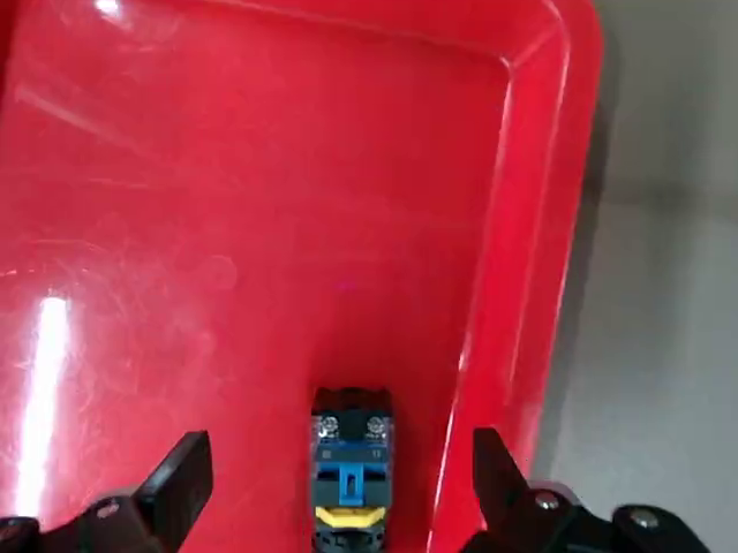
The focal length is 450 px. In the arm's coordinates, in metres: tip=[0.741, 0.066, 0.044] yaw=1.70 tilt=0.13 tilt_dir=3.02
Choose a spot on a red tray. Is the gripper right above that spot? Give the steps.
Red tray: at (270, 201)
Spot straight below the gripper: (346, 434)
Offset right in the image ≈ -0.031 m
Offset up in the image ≈ 0.088 m
Image right, in the arm's axes = (cos(yaw), sin(yaw)) = (cos(1.70), sin(1.70)) = (-0.129, 0.992)
Image up, in the arm's axes = (-sin(yaw), cos(yaw)) = (-0.992, -0.129)
Move = offset right * image right + offset up * image up = -0.031 * (-0.129, 0.992) + 0.088 * (-0.992, -0.129) = (-0.083, -0.042) m
New position = tip + move = (0.741, 0.066) + (-0.083, -0.042) = (0.658, 0.024) m
Distance to move = sqrt((-0.083)^2 + (-0.042)^2) = 0.093 m
Lined up (within 0.02 m)? 0.093 >= 0.02, so no
